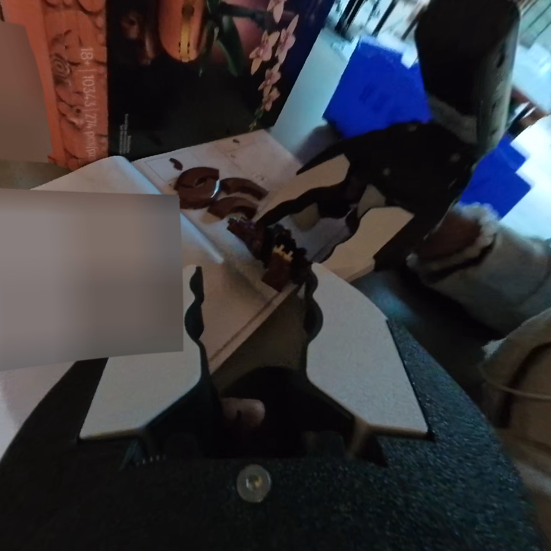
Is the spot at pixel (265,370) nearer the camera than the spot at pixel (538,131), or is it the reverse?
the spot at pixel (265,370)
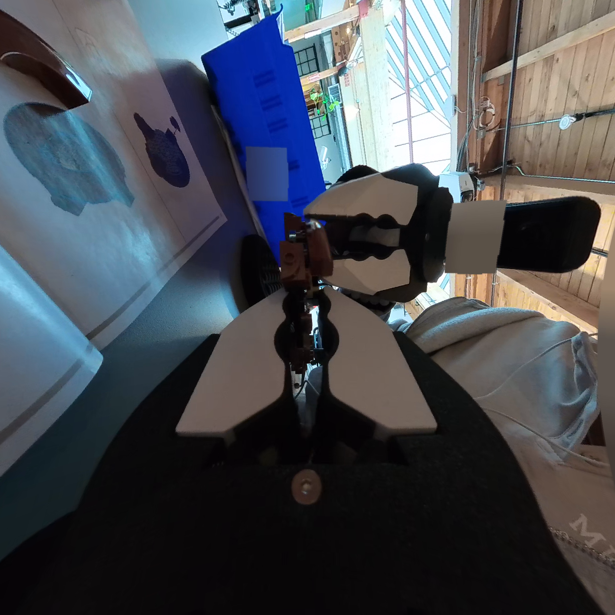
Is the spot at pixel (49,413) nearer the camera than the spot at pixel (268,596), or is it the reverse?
the spot at pixel (268,596)
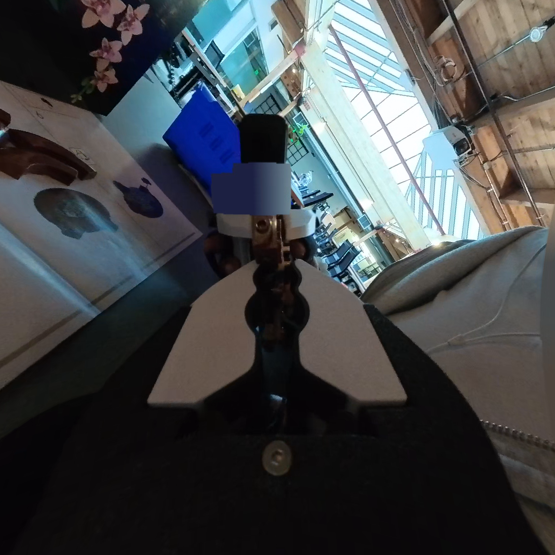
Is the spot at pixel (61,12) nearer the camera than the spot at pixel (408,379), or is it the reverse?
the spot at pixel (408,379)
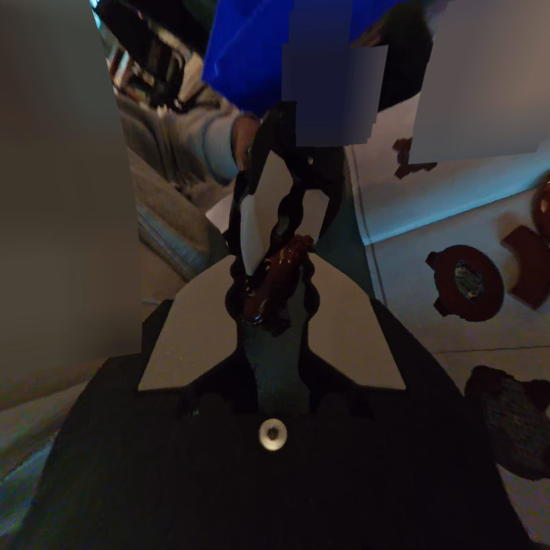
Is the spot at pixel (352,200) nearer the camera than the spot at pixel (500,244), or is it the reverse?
the spot at pixel (500,244)
